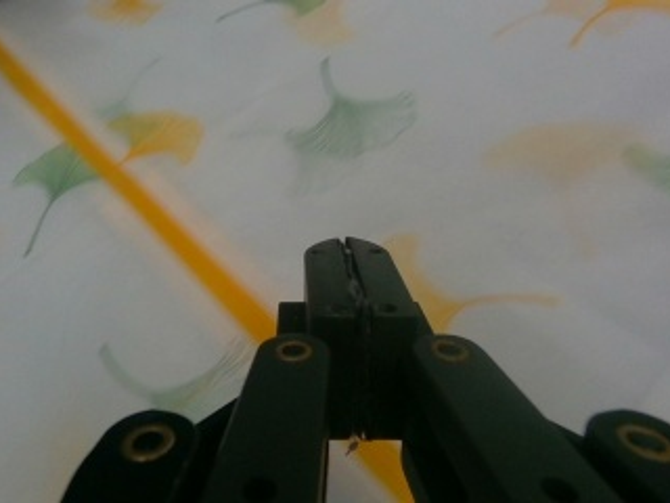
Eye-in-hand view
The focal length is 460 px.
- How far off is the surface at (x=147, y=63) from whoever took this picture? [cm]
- 23.4 cm
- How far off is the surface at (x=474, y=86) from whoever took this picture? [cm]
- 19.9 cm
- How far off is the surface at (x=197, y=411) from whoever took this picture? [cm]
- 14.0 cm
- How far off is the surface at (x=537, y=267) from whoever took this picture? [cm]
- 15.3 cm
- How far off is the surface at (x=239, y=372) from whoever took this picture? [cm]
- 14.6 cm
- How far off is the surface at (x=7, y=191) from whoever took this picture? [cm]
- 19.9 cm
